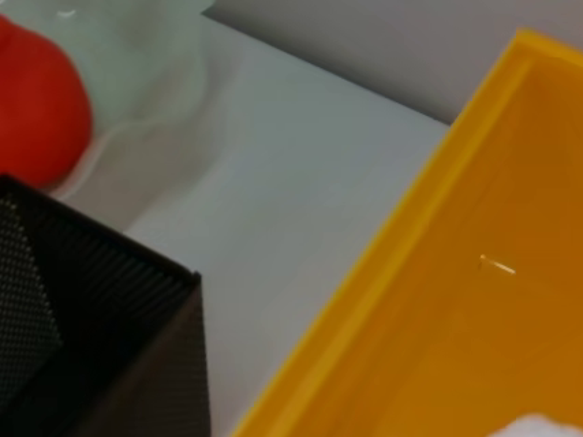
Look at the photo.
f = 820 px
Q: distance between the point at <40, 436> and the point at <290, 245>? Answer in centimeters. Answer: 12.9 centimeters or so.
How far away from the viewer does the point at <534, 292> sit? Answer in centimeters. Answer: Approximately 36.1 centimeters.
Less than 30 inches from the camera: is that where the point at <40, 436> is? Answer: yes
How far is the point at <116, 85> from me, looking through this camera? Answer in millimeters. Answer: Approximately 421 millimeters.
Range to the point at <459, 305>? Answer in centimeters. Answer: About 35.6 centimeters from the camera.
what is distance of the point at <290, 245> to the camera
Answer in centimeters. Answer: Somewhere near 37.6 centimeters.
